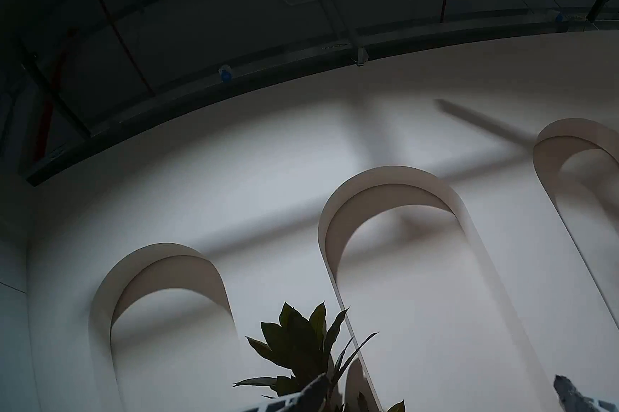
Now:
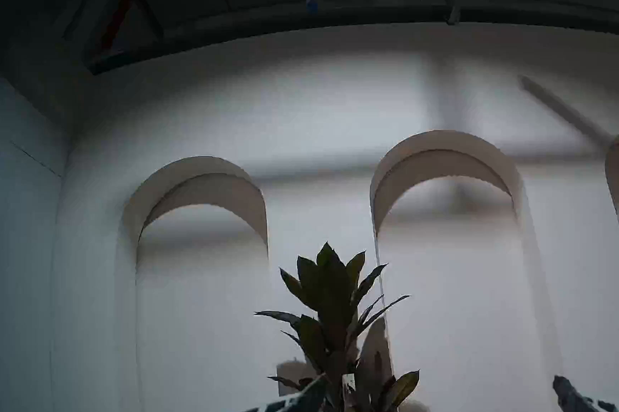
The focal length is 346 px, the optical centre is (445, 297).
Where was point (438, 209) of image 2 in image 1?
[387, 242]
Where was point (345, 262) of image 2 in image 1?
[307, 316]
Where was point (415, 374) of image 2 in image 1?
[401, 406]
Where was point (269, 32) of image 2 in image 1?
[190, 110]
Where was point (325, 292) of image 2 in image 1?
[294, 350]
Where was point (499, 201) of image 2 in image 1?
[444, 221]
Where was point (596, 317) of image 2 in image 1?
[559, 308]
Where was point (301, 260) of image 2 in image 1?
[265, 325]
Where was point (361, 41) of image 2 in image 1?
[279, 100]
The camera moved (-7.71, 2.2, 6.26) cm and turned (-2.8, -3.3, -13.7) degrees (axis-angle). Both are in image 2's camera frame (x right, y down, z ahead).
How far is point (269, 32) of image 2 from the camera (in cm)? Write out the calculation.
Match in image 1: (190, 110)
Lens distortion: too large to triangulate
Depth: about 179.0 cm
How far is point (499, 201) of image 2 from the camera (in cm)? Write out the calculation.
Match in image 1: (444, 221)
Lens distortion: small
Without the rotation = (444, 221) rotated by (2.8, 3.3, 13.7) degrees = (484, 207)
Disparity in x = 484 - 499 = -15 px
Pixels from centre = 484 - 445 = 39 px
Depth = (focal length * move right - pixels from centre * move ahead) / disparity = (346 * (-7.71) - 39 * 6.26) / (-15) = (-2667.66 - 244.14) / (-15) = -2911.8 / (-15) = 194.1 cm
